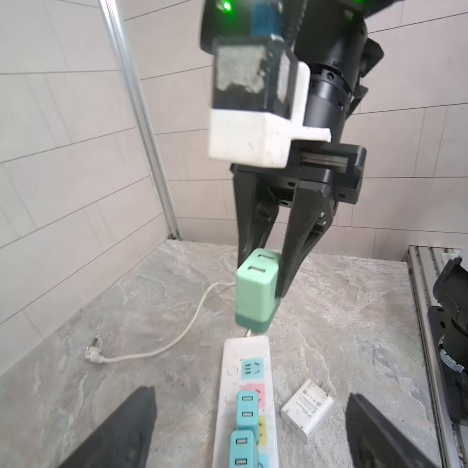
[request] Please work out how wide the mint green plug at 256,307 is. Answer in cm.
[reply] roughly 2.8 cm
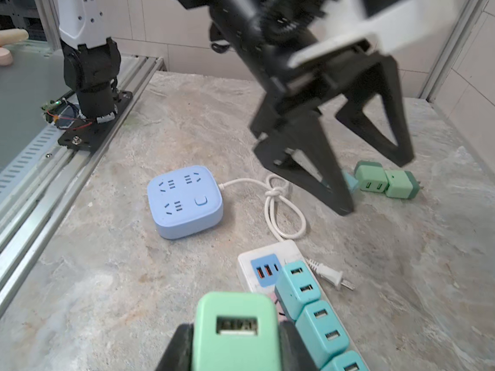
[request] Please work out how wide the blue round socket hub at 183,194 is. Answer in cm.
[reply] roughly 9.7 cm
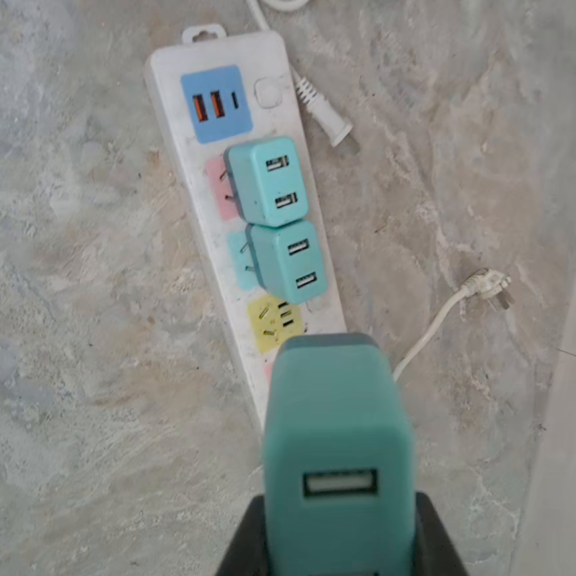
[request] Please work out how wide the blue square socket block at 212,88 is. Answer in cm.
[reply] roughly 3.4 cm
